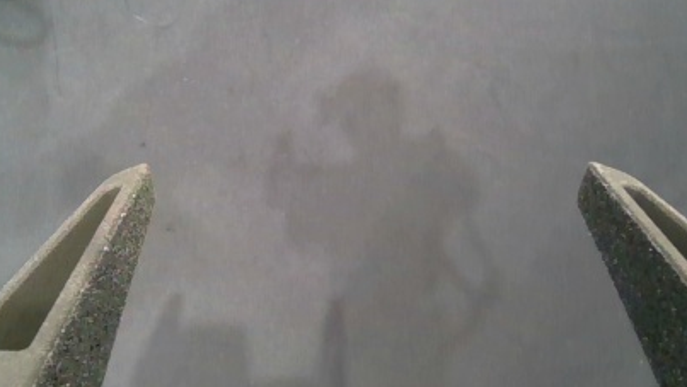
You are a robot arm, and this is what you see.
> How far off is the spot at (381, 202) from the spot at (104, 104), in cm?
Roughly 19.8 centimetres.
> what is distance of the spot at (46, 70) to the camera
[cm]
Looks like 35.7 centimetres.
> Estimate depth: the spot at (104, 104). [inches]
The camera is 14.2 inches from the spot at (104, 104).
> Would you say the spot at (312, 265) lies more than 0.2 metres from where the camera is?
Yes
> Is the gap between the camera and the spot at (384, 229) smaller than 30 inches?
Yes
